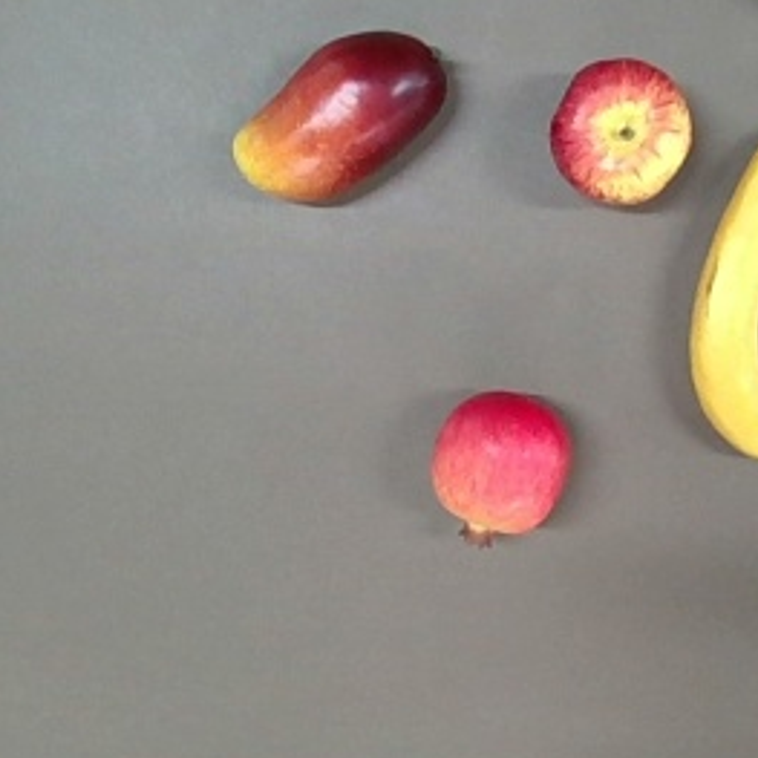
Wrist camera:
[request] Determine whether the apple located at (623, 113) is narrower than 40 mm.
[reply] No
